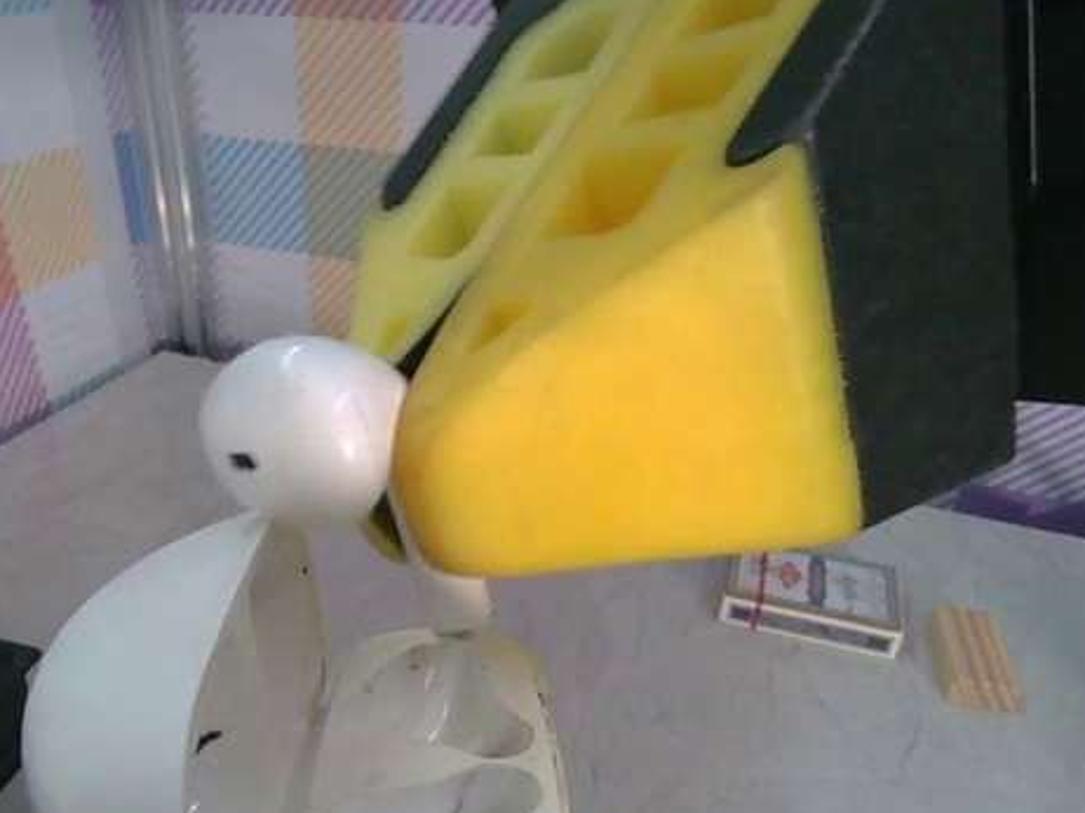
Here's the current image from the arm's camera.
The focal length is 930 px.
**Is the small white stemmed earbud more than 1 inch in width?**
No.

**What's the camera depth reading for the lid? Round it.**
2 inches.

